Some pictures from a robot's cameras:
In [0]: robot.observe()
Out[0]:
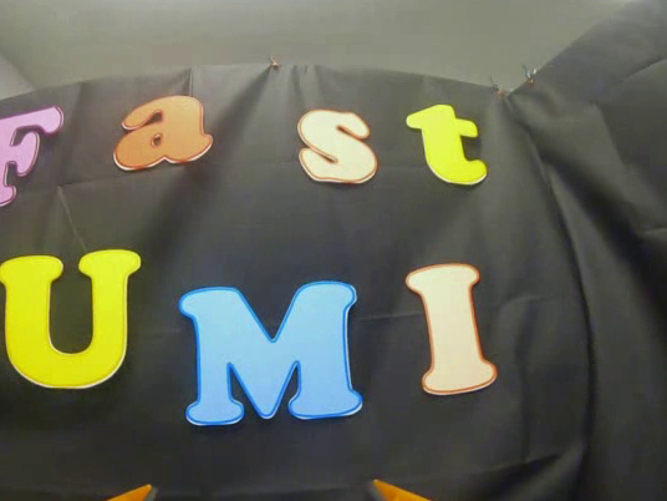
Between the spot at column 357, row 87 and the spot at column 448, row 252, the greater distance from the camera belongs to the spot at column 357, row 87.
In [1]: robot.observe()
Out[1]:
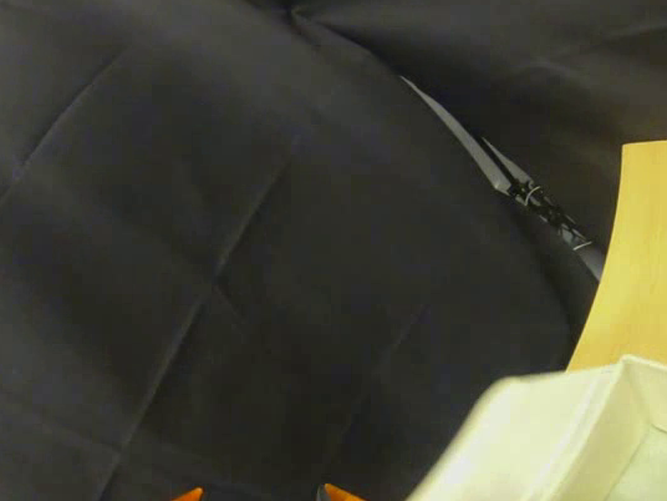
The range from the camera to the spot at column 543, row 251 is 0.918m.
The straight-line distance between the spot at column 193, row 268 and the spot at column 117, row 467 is 0.415m.
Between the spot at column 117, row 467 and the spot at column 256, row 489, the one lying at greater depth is the spot at column 256, row 489.
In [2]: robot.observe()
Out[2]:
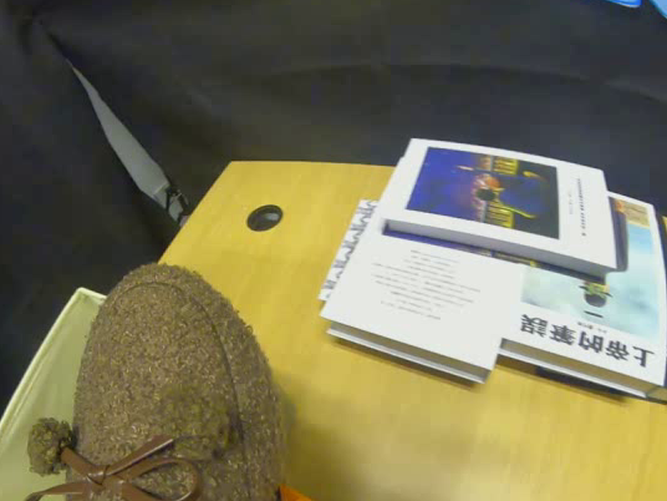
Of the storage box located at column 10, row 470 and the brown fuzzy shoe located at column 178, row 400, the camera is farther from the storage box.
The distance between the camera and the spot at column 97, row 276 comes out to 0.870m.
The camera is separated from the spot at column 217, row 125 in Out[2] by 0.744m.
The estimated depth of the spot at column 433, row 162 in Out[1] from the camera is 0.784m.
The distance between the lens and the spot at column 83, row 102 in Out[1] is 0.564m.
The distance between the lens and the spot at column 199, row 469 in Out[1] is 0.576m.
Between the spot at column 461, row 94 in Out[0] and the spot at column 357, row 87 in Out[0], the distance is 0.330m.
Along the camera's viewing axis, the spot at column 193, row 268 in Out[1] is 0.611m out.
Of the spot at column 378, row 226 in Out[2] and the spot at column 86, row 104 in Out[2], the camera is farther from the spot at column 86, row 104 in Out[2].
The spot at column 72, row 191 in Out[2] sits 0.785m from the camera.
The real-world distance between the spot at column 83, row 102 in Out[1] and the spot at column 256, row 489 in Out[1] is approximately 0.853m.
